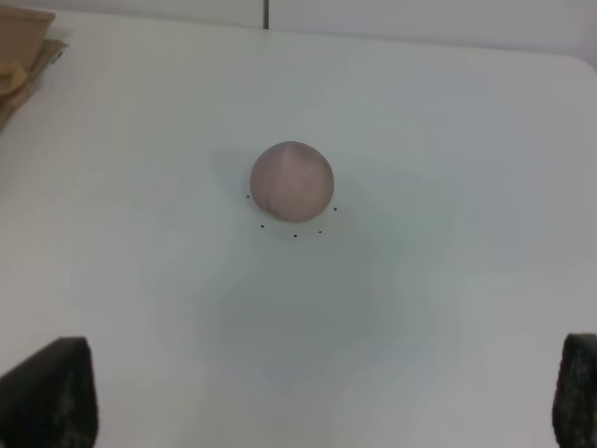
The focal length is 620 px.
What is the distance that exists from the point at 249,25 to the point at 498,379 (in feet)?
1.674

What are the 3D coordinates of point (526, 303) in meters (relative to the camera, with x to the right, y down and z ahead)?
(0.174, 0.061, 0.471)

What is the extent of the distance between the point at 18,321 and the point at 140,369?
0.099 meters

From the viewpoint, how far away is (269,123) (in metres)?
0.608

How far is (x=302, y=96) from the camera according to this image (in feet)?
2.101

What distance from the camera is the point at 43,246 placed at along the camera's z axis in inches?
19.46

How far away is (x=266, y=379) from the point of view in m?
0.422

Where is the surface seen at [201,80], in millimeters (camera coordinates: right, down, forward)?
(-102, -151, 654)

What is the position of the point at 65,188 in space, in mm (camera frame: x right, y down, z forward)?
(-201, -31, 539)

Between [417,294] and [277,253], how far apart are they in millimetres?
115

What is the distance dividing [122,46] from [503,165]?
0.427 metres

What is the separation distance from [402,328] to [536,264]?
131mm

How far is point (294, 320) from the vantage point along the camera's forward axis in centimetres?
45.5

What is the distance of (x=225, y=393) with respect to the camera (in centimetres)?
41.5

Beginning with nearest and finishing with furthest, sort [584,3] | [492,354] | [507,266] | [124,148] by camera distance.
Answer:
[492,354] < [507,266] < [124,148] < [584,3]

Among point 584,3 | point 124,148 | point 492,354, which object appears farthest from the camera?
point 584,3

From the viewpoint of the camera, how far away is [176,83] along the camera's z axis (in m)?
0.648

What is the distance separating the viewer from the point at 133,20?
729 millimetres

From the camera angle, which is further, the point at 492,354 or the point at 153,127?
the point at 153,127

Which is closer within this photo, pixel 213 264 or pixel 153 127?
pixel 213 264

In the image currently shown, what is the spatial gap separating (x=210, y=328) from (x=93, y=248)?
122mm

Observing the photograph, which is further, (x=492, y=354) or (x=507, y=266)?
(x=507, y=266)

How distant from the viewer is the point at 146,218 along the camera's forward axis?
1.701 feet
